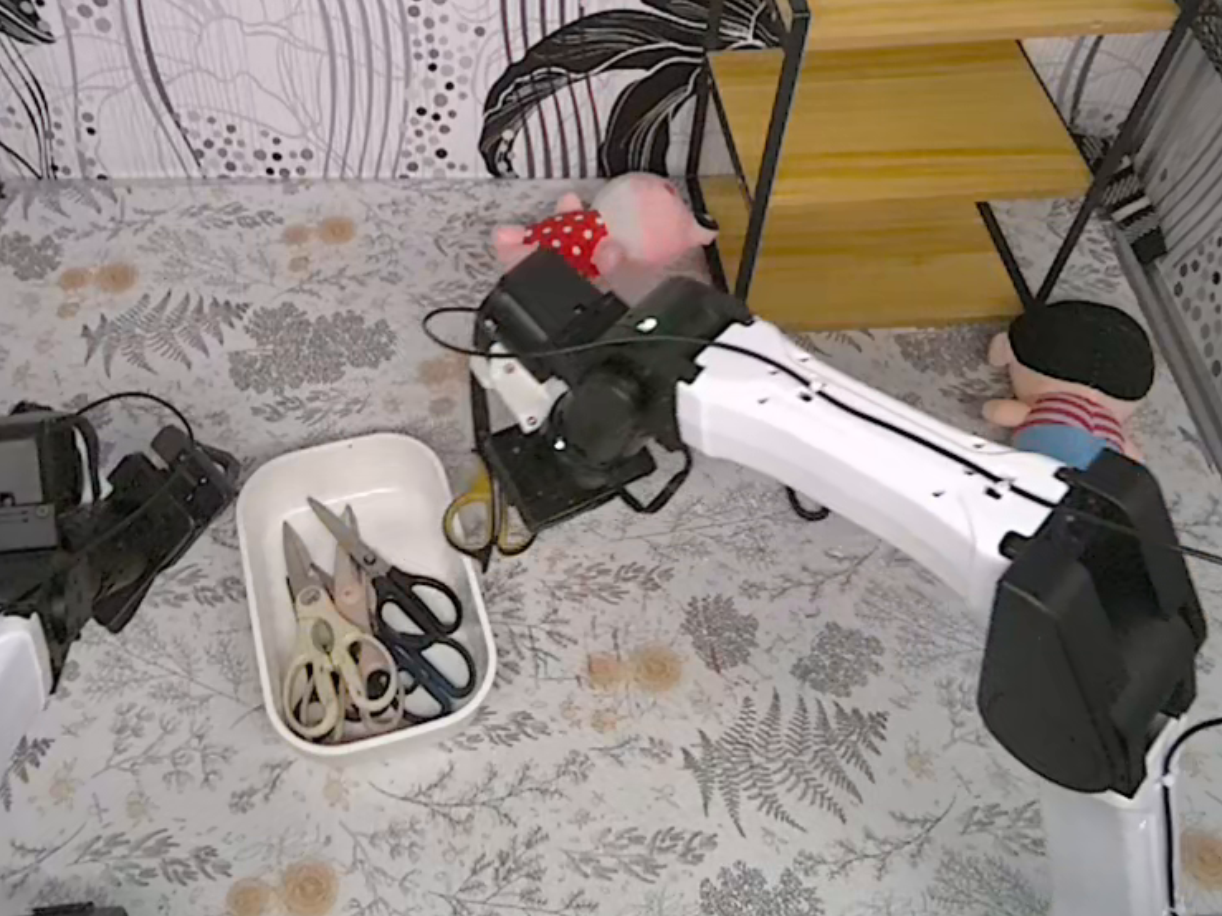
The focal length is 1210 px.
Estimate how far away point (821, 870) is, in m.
0.820
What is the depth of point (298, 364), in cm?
110.2
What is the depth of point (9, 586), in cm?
60.6
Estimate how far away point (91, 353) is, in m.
1.108
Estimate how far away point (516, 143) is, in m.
1.244
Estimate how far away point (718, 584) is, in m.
0.956
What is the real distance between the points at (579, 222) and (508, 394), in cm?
34.8
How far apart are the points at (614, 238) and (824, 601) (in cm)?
36.7
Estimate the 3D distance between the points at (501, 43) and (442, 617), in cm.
53.9
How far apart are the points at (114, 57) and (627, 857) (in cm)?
83.0
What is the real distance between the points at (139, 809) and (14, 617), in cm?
34.1
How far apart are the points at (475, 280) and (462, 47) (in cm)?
22.3
